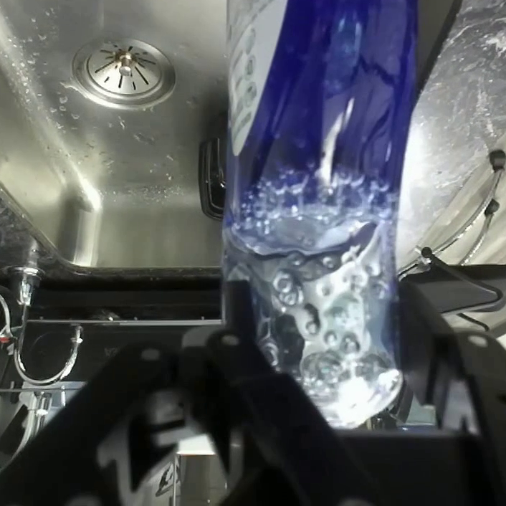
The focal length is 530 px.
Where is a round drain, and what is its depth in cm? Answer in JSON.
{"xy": [123, 71], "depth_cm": 59.7}
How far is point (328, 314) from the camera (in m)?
0.147
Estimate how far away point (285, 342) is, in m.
0.147
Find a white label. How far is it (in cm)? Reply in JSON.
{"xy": [263, 23], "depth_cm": 15.6}
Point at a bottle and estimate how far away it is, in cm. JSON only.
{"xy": [320, 42], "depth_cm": 14.8}
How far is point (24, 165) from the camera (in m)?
0.637
